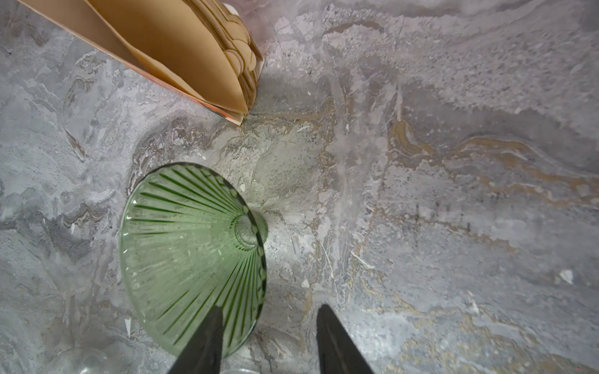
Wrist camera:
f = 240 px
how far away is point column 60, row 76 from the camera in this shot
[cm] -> Approx. 25.4 centimetres.
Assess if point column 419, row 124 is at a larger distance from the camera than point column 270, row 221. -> No.
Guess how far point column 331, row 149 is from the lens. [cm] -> Approx. 17.4 centimetres.
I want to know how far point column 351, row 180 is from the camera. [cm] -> Approx. 17.1 centimetres.
